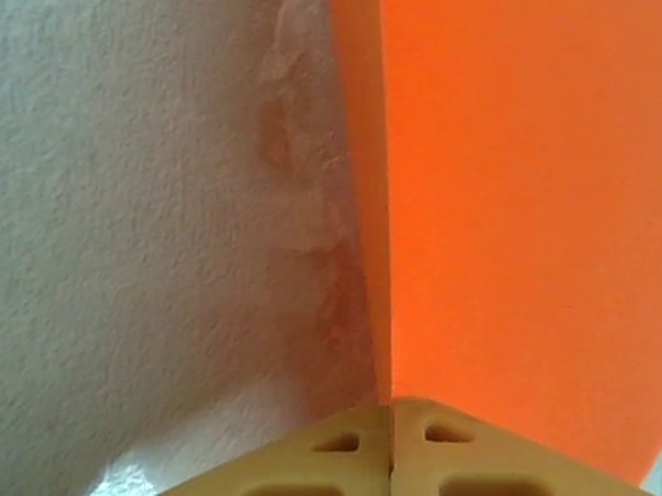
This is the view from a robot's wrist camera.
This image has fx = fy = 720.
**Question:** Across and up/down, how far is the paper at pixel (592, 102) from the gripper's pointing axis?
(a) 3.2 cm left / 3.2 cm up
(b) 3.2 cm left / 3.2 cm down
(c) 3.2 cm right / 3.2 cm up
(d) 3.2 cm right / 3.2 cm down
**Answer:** (c)

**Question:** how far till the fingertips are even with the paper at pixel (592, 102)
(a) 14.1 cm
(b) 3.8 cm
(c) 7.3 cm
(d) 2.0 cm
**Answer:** (b)

